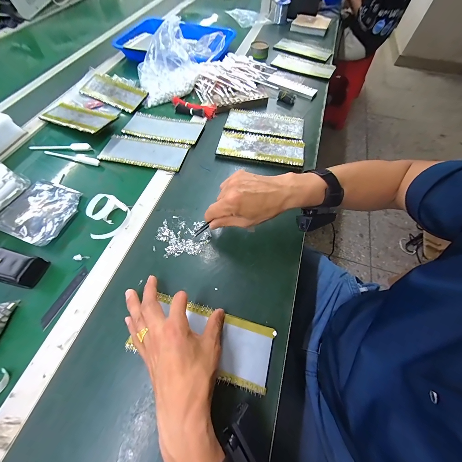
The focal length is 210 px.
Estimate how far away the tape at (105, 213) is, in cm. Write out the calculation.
Edges: (104, 193), (104, 239)
Real size ≈ 8.7 cm
Size in the image = 239 − 193 = 46 px
Depth = focal length × real size / size in the image = 210 × 8.7 / 46 = 39.7 cm
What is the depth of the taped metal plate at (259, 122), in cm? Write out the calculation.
Edges: (227, 117), (303, 129)
Real size ≈ 20.1 cm
Size in the image = √((303 − 227)² + (129 − 117)²) = 77 px
Depth = focal length × real size / size in the image = 210 × 20.1 / 77 = 54.8 cm
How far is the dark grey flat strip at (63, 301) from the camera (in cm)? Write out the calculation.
Edges: (87, 269), (41, 326)
Real size ≈ 11.8 cm
Size in the image = √((87 − 41)² + (326 − 269)²) = 73 px
Depth = focal length × real size / size in the image = 210 × 11.8 / 73 = 33.9 cm
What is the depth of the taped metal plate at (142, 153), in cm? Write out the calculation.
Edges: (104, 146), (184, 159)
Real size ≈ 18.9 cm
Size in the image = √((184 − 104)² + (159 − 146)²) = 81 px
Depth = focal length × real size / size in the image = 210 × 18.9 / 81 = 49.0 cm
